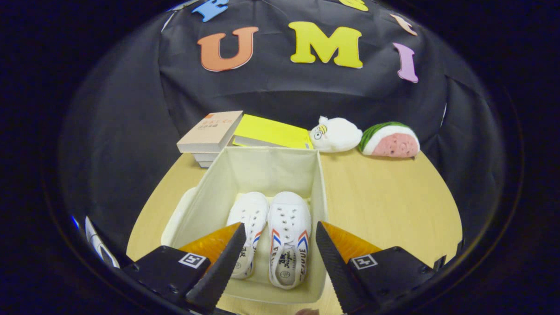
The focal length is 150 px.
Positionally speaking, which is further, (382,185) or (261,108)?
(261,108)

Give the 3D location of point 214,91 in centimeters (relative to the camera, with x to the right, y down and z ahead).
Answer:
(-31.1, -36.0, 59.3)

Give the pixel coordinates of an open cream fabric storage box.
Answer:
(319, 179)

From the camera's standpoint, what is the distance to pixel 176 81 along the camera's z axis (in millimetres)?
519

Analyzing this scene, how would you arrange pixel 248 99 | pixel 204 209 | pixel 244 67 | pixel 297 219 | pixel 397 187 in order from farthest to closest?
pixel 248 99, pixel 244 67, pixel 397 187, pixel 297 219, pixel 204 209

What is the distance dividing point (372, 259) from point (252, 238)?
21.2 centimetres

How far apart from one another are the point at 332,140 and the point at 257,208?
322mm

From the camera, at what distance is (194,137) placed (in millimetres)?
382

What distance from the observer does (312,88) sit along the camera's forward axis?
590 mm

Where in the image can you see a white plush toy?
(334, 134)

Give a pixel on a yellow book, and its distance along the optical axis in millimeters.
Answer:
(273, 132), 468 millimeters

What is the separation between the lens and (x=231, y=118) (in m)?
0.48

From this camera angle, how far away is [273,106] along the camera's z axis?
653mm

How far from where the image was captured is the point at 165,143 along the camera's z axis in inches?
26.11

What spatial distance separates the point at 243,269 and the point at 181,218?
0.13 m

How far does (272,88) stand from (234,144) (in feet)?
1.24

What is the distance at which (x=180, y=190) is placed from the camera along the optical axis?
0.36 metres

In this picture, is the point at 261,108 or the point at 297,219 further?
the point at 261,108

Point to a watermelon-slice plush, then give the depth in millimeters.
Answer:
[391,140], 428 millimeters

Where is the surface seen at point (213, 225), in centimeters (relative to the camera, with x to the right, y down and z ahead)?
(-11.9, 13.5, 21.8)

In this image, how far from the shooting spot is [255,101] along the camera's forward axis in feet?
2.09
